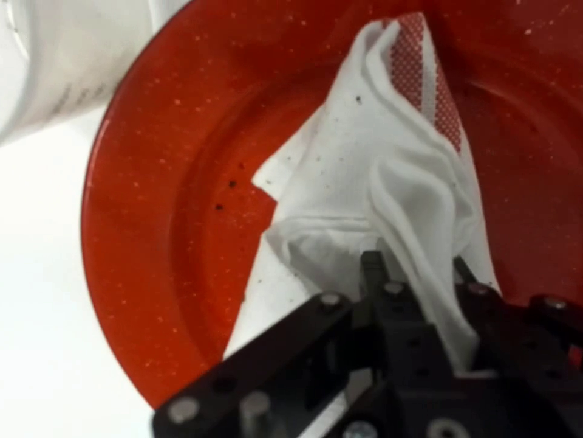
the surface at <574, 73> depth estimate ... 15 centimetres
range to the whitish tea towel seen at <337, 158> ... 16 centimetres
the surface at <358, 234> camera distance ... 16 centimetres
Distance (the surface at <422, 232>, the whitish tea towel seen at <337, 158>) ... 4 centimetres
the surface at <2, 73> range from camera ... 18 centimetres
the surface at <422, 232> depth estimate ... 14 centimetres
distance camera to the surface at <394, 376> ... 9 centimetres
closer: the surface at <69, 245> or the surface at <550, 396> ... the surface at <550, 396>
